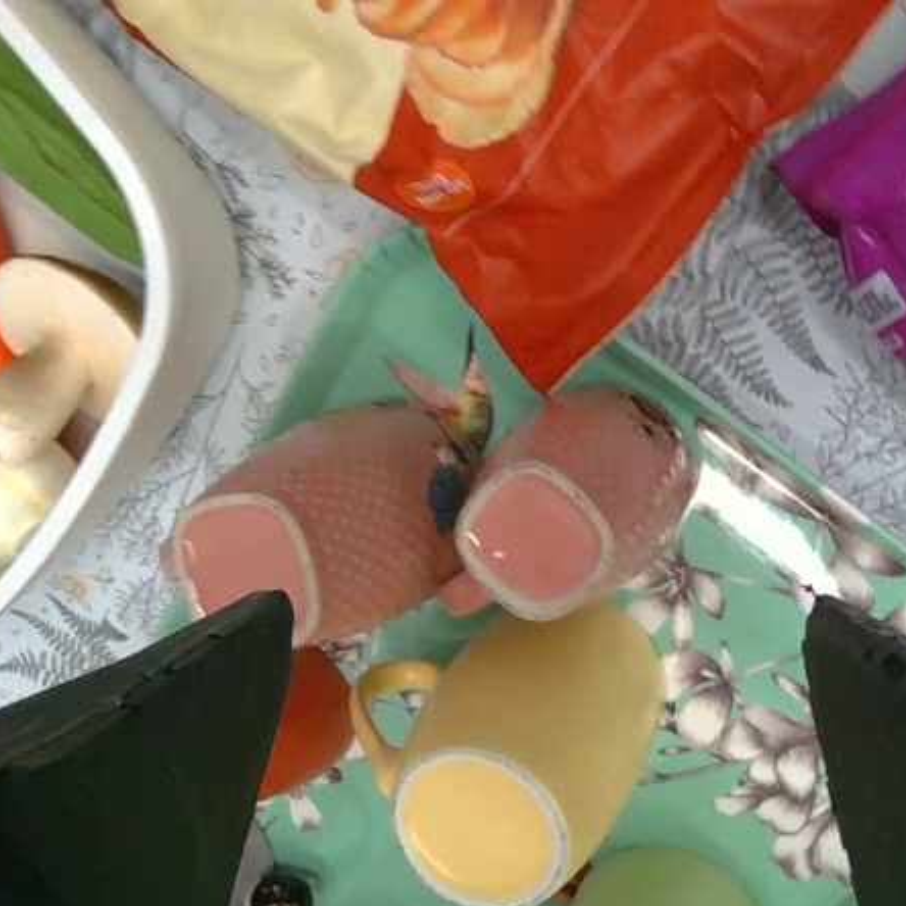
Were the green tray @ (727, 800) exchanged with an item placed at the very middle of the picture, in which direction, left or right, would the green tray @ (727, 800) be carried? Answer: Left
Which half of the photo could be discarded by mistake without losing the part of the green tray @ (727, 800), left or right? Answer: Left
